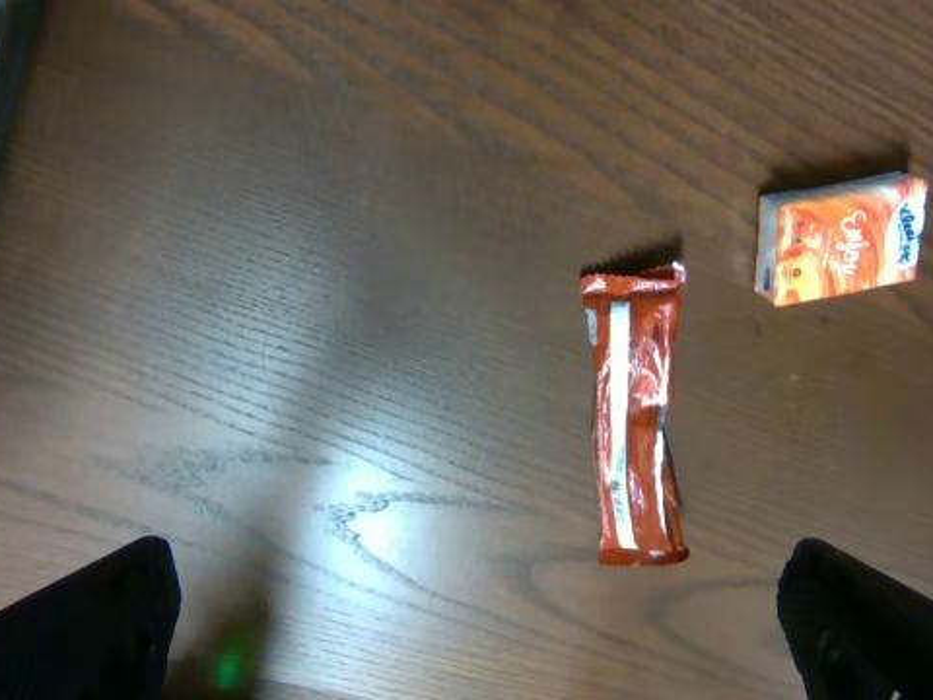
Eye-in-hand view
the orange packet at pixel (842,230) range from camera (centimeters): 30
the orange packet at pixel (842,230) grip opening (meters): 0.05
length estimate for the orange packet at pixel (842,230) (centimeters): 7
